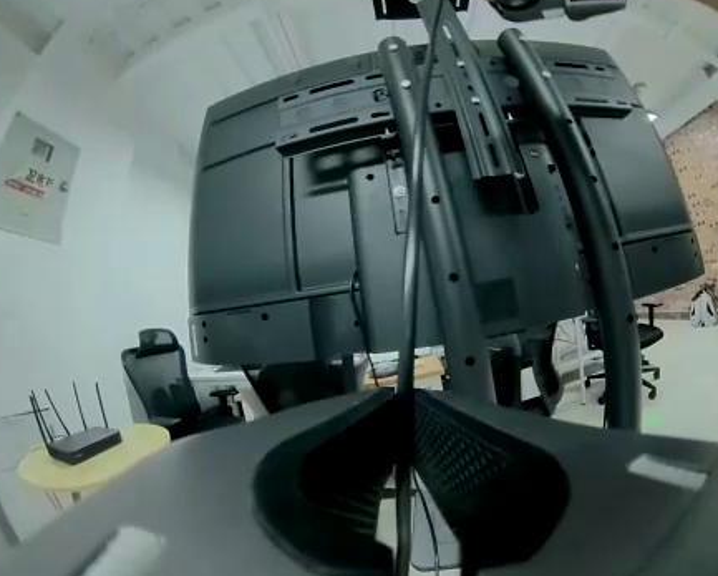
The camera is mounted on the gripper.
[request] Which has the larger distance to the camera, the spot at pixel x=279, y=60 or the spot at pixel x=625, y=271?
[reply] The spot at pixel x=279, y=60
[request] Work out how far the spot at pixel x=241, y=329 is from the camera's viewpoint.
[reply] 0.428 m
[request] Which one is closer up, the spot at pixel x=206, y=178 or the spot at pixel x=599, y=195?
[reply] The spot at pixel x=599, y=195
